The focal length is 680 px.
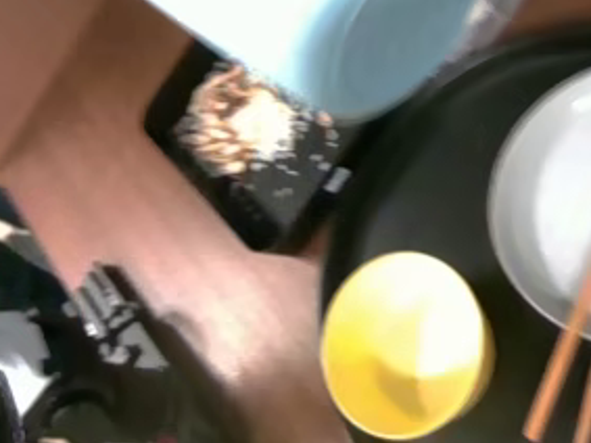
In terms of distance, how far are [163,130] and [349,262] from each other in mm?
299

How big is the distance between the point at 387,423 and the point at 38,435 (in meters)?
0.238

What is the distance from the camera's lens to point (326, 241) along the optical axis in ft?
1.818

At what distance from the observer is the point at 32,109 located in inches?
39.17

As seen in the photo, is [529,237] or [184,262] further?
[184,262]

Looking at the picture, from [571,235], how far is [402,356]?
5.83 inches

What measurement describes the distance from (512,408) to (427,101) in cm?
24.3

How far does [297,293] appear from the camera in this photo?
58.1cm

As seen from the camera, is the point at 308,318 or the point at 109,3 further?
the point at 109,3

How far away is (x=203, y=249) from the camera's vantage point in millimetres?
673

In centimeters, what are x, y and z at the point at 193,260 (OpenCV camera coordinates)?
(-9.8, 3.7, 67.8)

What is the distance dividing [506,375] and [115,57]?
2.180 feet

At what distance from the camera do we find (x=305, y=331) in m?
0.565

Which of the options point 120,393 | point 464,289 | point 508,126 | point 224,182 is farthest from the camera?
point 224,182

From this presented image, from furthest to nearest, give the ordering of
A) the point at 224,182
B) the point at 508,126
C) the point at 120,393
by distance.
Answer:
1. the point at 224,182
2. the point at 120,393
3. the point at 508,126

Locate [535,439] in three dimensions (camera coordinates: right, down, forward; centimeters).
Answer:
(13.8, 12.5, 39.1)

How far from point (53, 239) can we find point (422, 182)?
0.506 meters

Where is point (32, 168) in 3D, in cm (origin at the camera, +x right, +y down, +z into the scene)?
(-35.5, -7.4, 93.9)

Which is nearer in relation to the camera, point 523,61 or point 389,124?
point 523,61

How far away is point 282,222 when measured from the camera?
2.014 ft

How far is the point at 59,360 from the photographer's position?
493 millimetres

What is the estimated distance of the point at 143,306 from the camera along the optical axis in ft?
2.306

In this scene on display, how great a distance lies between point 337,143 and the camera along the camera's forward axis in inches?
23.58
